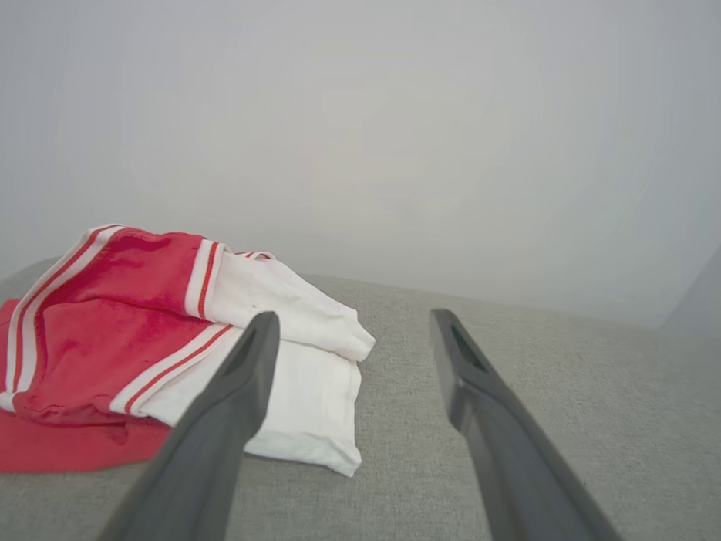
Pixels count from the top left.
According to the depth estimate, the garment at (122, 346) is 0.233 m from the camera.
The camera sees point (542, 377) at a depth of 0.328 m.
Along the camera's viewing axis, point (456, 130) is 0.536 m out.
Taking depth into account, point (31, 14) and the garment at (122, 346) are 0.498 m apart.
